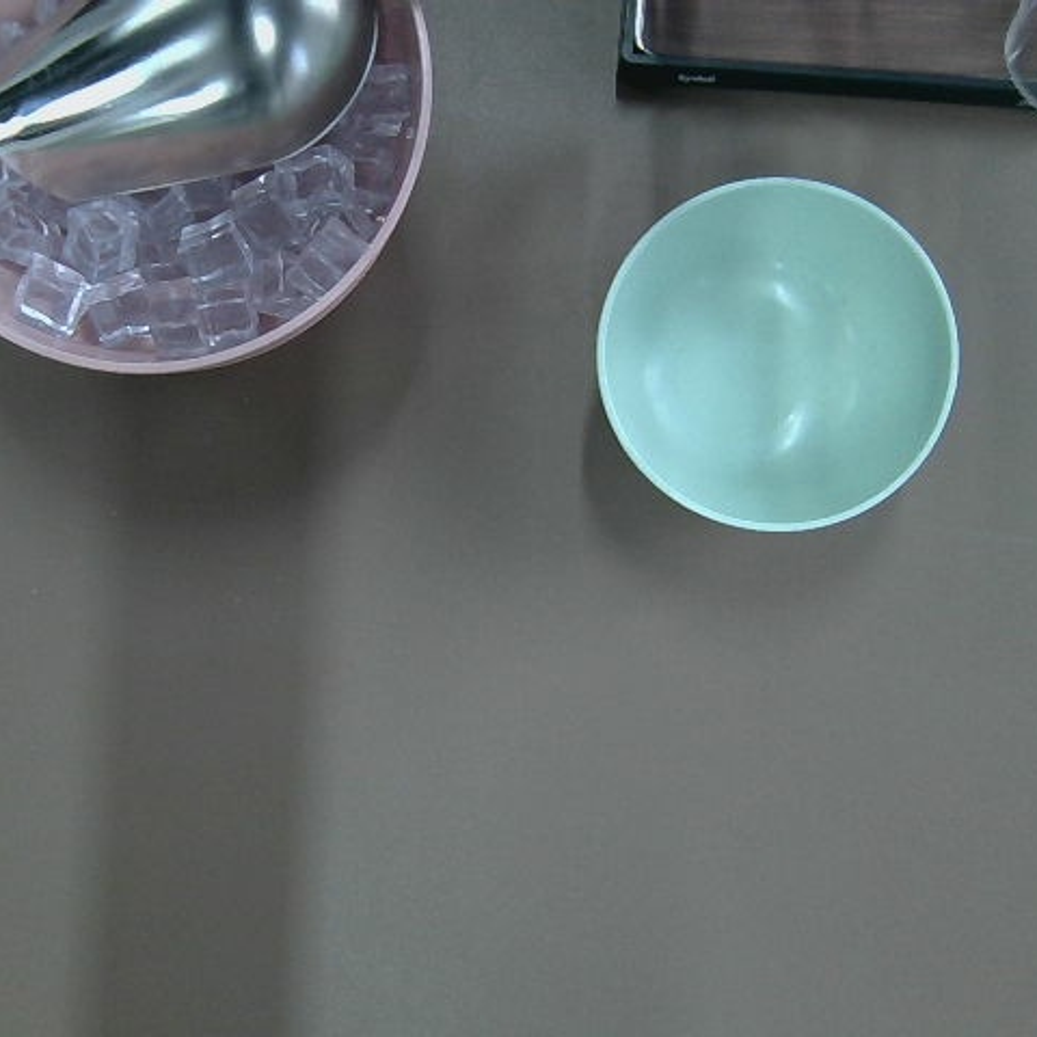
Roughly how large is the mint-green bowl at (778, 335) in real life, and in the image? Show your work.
Real size ≈ 13.4 cm
Opposite edges: (599, 355), (958, 355)
Apparent size = 958 - 599 = 359 px
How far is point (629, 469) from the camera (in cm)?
43.5
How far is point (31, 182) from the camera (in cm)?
37.2
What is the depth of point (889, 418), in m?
0.40
